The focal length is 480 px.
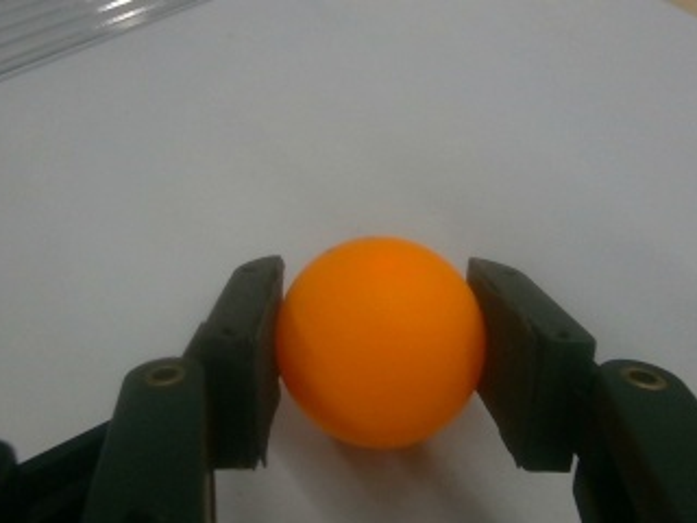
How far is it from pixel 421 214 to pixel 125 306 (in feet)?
0.295

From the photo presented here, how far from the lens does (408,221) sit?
0.480 feet

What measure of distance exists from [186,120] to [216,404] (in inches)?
4.89

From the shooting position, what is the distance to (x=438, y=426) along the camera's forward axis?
76mm

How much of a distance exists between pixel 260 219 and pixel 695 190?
141 mm

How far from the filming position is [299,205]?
0.482 feet

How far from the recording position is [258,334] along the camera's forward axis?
0.071 meters

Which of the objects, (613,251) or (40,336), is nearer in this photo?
(40,336)

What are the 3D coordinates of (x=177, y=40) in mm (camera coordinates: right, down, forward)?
(-69, -89, 186)

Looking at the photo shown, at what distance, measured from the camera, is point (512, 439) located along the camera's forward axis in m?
0.075

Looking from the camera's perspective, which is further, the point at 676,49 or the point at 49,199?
the point at 676,49

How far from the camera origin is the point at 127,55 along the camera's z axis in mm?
180

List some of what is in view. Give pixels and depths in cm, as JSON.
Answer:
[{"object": "orange ball", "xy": [377, 336], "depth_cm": 7.0}]

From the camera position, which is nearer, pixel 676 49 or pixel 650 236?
pixel 650 236

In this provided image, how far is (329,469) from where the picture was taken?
4.27 inches

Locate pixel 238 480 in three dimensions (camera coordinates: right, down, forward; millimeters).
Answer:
(-25, 50, 106)

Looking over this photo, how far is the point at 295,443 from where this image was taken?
0.111 meters

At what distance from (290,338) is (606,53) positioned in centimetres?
19.0
